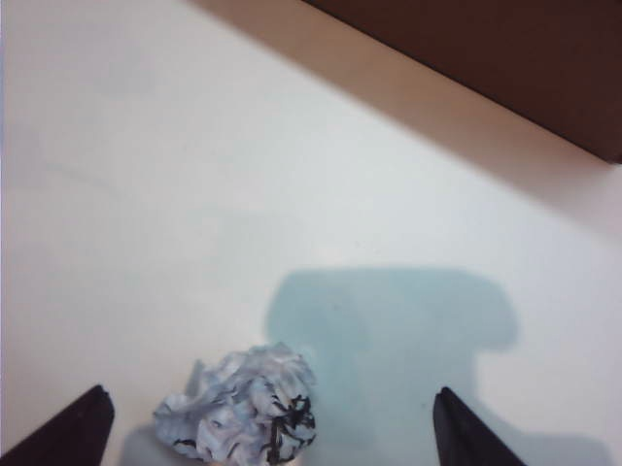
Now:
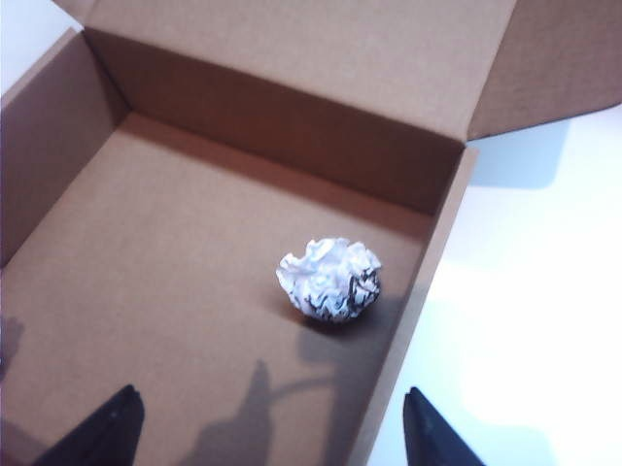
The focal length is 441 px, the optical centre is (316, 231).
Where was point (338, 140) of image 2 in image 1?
out of view
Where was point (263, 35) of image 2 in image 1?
out of view
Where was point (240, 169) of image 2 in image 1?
out of view
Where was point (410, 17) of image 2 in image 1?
out of view
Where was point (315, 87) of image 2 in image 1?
out of view
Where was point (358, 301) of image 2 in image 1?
moved
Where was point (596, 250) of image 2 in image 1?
out of view
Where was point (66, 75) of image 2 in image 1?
out of view
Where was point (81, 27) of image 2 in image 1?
out of view
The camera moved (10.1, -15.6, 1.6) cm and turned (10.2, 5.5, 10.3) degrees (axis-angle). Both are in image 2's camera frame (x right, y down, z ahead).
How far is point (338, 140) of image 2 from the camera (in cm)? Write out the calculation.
In image 1: out of view, so can't triangulate
Depth by eye ≈ 20.5 cm
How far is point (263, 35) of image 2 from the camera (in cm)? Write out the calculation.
In image 1: out of view, so can't triangulate
Depth by eye ≈ 20.7 cm
